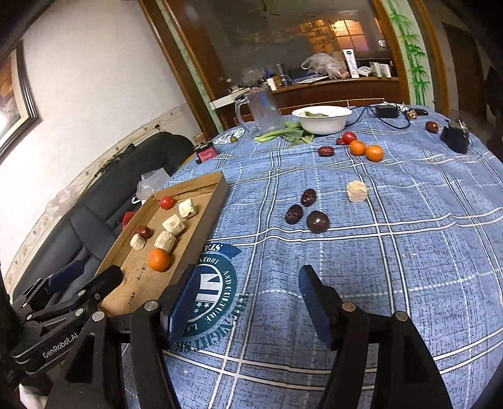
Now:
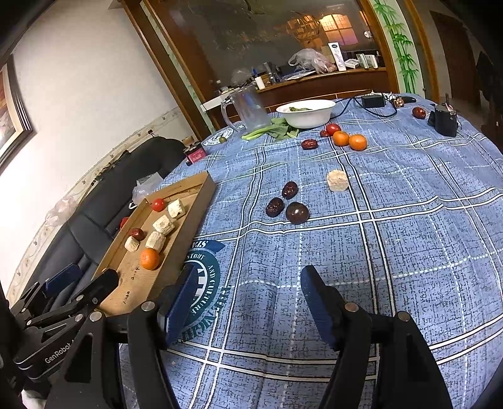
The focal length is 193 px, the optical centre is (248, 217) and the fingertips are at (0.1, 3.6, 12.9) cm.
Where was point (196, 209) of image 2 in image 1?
[209, 210]
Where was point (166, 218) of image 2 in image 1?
[177, 217]
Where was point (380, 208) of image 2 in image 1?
[397, 222]
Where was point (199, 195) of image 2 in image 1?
[213, 196]
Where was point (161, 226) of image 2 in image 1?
[171, 226]
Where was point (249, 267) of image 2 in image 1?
[270, 276]
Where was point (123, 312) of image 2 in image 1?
[126, 312]
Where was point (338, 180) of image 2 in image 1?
[358, 191]
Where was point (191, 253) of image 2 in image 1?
[204, 256]
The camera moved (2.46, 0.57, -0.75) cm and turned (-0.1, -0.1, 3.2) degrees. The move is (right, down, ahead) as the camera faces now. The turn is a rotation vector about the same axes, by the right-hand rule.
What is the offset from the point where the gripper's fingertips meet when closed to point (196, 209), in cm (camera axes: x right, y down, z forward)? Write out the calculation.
Same point in image 1: (209, 210)
Lens distortion: too large to triangulate
Depth ≈ 29.9 cm
Right of the camera ≈ -8.3 cm
Down from the camera ≈ -1.3 cm
Offset = (right, down, depth) − fingertips = (-8.3, -1.3, 29.9) − (0.1, 3.6, 12.9) = (-8.4, -4.9, 17.0) cm
Would the fingertips close on that exact spot? no
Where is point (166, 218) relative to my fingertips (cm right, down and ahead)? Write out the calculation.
Same point in image 1: (177, 217)
Lens distortion: too large to triangulate
Depth ≈ 30.8 cm
Right of the camera ≈ -14.0 cm
Down from the camera ≈ 0.1 cm
Offset = (right, down, depth) − fingertips = (-14.0, 0.1, 30.8) − (0.1, 3.6, 12.9) = (-14.1, -3.5, 17.9) cm
Would the fingertips close on that exact spot? no
